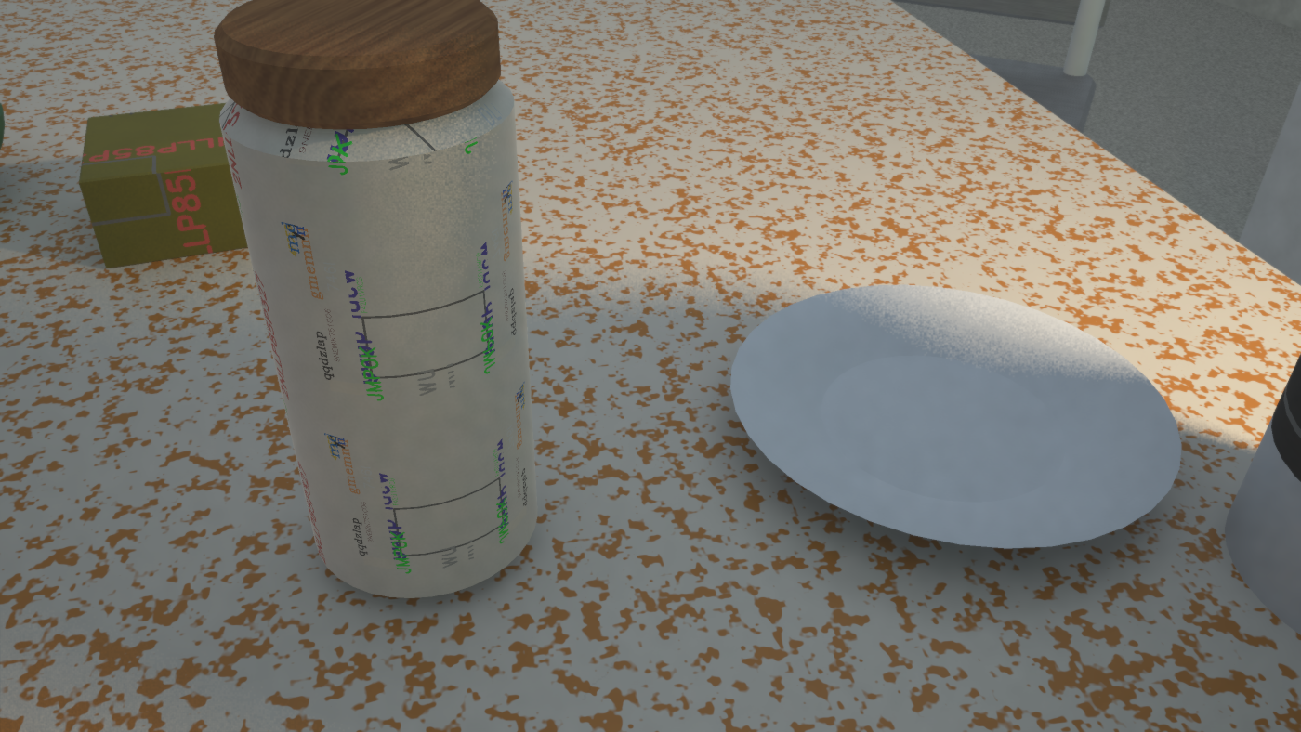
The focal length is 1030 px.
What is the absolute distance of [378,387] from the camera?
24.0cm

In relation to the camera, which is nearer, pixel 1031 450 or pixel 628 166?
pixel 1031 450

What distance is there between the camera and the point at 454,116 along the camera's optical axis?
0.715ft

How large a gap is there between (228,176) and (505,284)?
0.797 ft

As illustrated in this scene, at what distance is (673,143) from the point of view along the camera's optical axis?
1.841ft

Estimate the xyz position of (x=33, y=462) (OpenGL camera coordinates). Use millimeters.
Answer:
(-199, -31, -332)

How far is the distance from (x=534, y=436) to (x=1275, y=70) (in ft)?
10.152

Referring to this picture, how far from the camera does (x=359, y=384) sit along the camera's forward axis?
239mm

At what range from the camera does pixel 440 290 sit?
9.08 inches

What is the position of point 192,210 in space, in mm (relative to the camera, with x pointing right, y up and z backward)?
(-194, 66, -436)

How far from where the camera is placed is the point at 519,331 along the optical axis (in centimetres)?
26.1

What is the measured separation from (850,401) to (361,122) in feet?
0.691

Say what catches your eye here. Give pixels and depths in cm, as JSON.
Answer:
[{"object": "plate", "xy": [955, 416], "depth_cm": 35.5}]

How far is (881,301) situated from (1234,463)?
5.22 inches

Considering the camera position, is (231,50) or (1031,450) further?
(1031,450)

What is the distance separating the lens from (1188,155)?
2277mm

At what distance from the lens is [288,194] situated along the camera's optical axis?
0.214 meters

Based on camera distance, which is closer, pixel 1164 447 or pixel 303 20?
pixel 303 20
